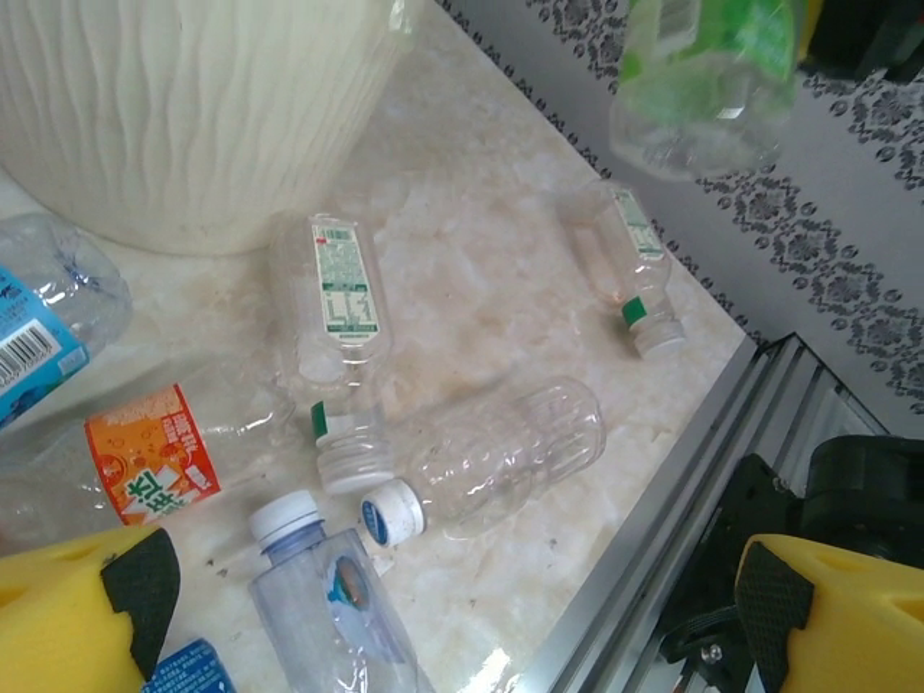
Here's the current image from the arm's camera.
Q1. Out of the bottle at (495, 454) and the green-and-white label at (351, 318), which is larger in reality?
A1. the bottle

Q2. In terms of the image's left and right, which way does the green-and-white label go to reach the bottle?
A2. right

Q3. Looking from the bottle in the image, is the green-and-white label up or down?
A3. up

